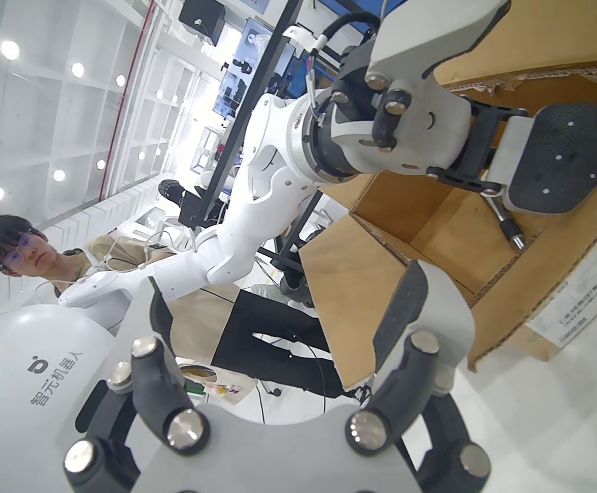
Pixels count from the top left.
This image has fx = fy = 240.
What distance separates the cardboard box near (428,227) from the camera? I need it in m.
0.480 m
Which of these two is further from the camera: the point at (521,140), the point at (308,333)?
the point at (308,333)
Looking at this photo, what's the depth of the point at (118,124)? I need it in m.
4.489 m
Find the depth of the point at (138,66). I need it in m.
4.111 m
I'd like to know the distance between the point at (140,81) and the cardboard box near (428,227). I need it in m.
5.685 m
camera to the point at (140,81) distance pls
I need it in m.
4.212 m
